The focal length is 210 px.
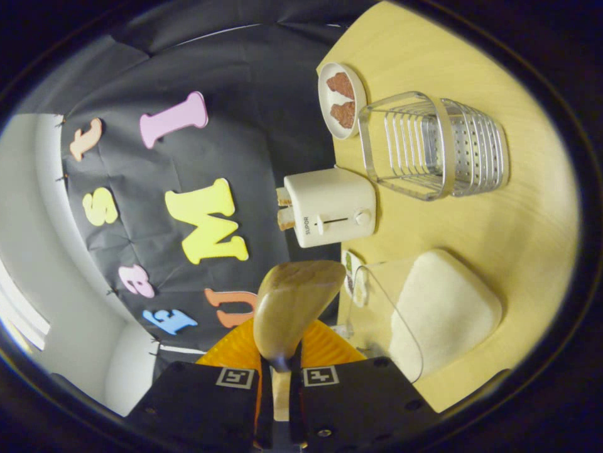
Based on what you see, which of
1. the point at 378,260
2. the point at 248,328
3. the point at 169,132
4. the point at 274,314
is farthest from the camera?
the point at 169,132

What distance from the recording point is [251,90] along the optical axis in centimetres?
51.6

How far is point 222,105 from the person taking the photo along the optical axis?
0.527 meters

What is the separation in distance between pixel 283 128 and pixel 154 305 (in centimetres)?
118.3

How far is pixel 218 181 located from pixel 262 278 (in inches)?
19.05

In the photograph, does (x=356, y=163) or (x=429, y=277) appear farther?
(x=356, y=163)

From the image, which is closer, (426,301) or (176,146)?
(426,301)

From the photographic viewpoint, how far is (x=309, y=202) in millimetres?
356

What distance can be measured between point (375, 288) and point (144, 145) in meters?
0.956

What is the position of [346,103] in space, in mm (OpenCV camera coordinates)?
(110, -306, 360)

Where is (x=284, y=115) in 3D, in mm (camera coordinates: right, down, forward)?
(-45, -419, 574)

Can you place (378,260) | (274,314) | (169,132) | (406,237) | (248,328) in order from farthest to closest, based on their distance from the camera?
1. (169,132)
2. (378,260)
3. (406,237)
4. (248,328)
5. (274,314)

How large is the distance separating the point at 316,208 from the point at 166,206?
0.648m

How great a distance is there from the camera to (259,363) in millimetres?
72

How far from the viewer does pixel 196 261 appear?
0.757 metres

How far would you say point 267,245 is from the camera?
76.4cm

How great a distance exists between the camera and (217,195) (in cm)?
68.3

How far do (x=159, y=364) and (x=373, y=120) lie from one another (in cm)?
207.1

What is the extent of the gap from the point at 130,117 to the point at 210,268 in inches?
32.84

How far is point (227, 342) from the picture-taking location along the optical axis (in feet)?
0.284

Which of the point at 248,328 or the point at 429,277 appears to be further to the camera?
the point at 429,277

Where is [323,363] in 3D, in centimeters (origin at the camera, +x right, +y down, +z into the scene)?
(1.3, 7.2, 7.3)

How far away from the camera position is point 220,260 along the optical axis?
30.89 inches
